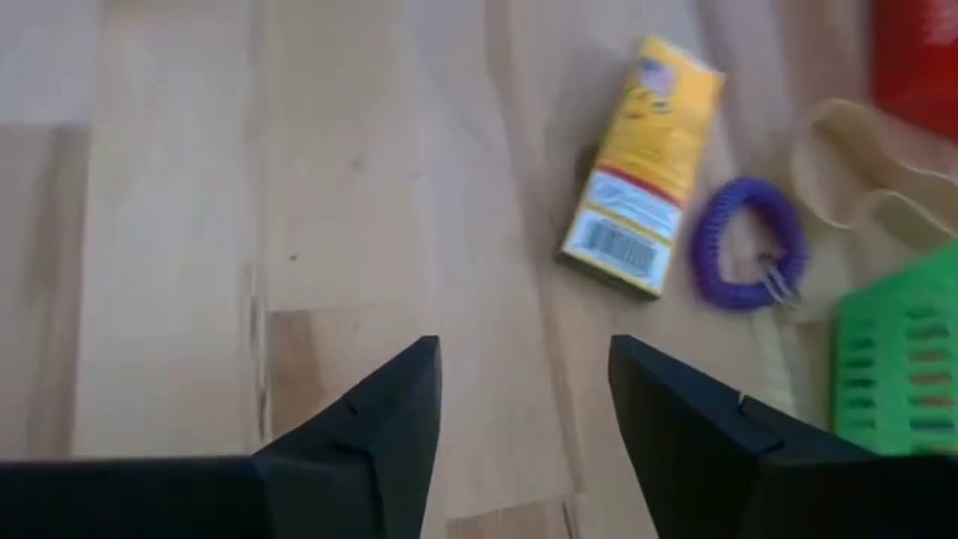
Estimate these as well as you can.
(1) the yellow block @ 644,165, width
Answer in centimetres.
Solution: Approximately 4 centimetres
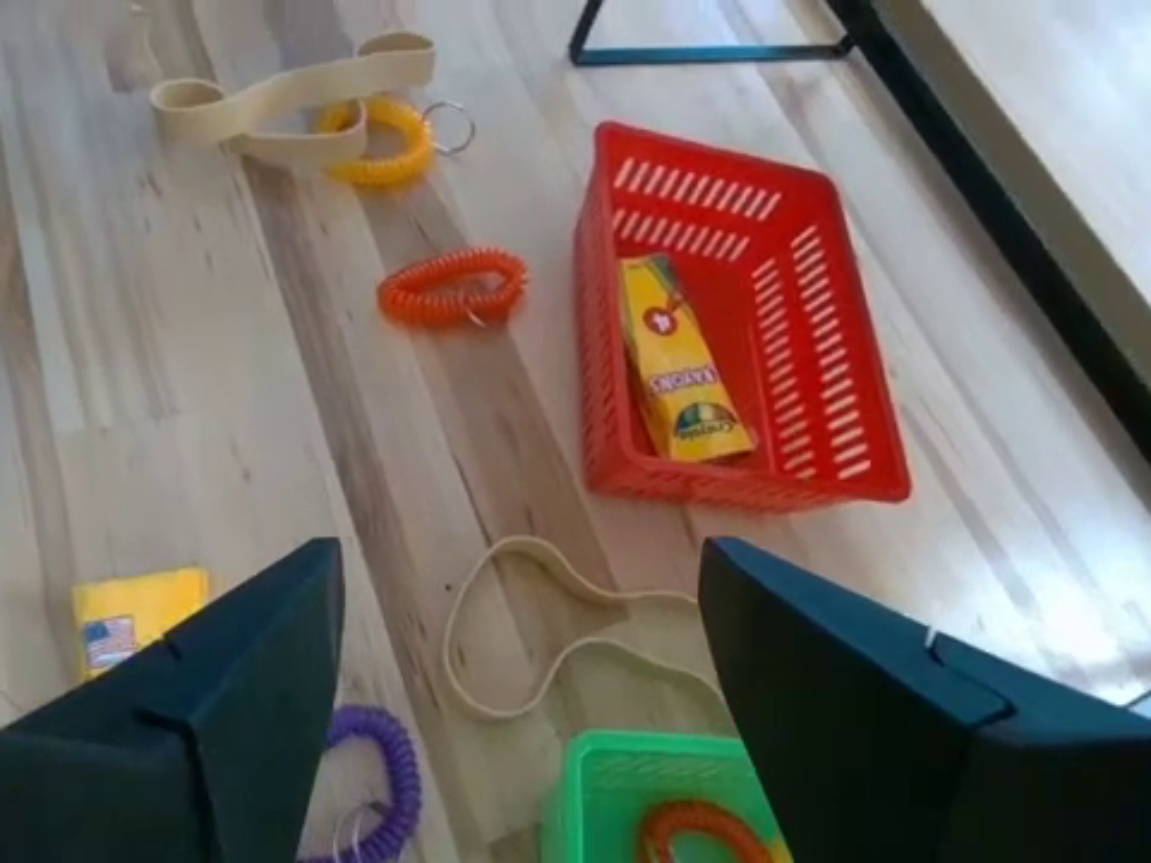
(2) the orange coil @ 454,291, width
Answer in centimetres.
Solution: Approximately 3 centimetres
